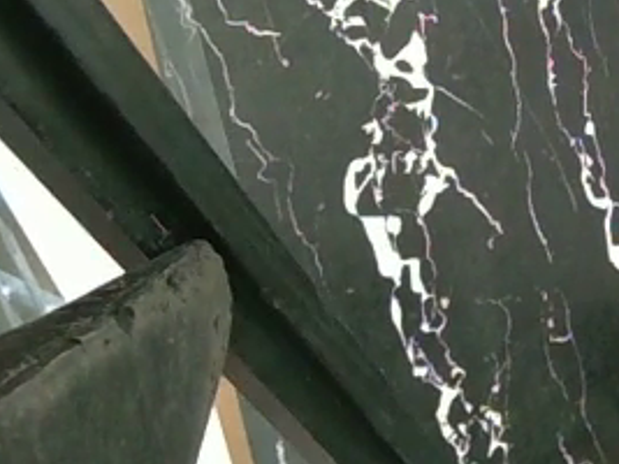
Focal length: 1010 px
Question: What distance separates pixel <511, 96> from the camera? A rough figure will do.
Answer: 42 cm

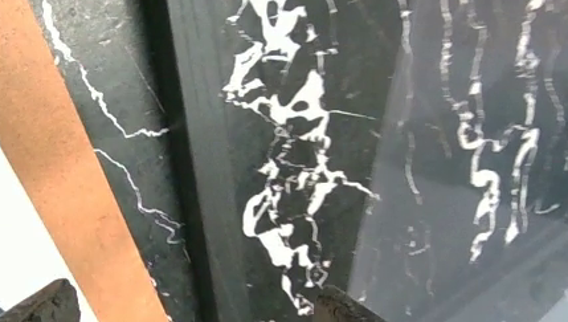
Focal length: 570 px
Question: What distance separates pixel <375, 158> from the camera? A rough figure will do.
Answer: 29 cm

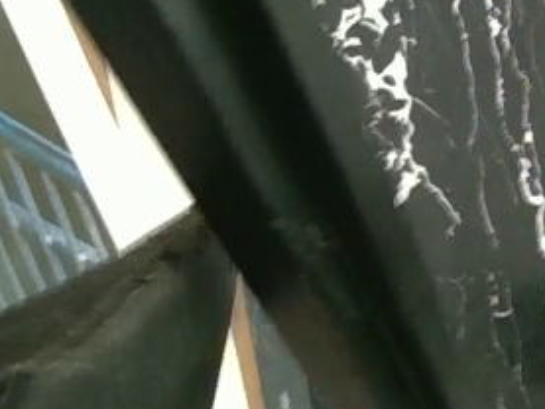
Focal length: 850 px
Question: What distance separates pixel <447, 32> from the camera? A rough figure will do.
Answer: 41 cm

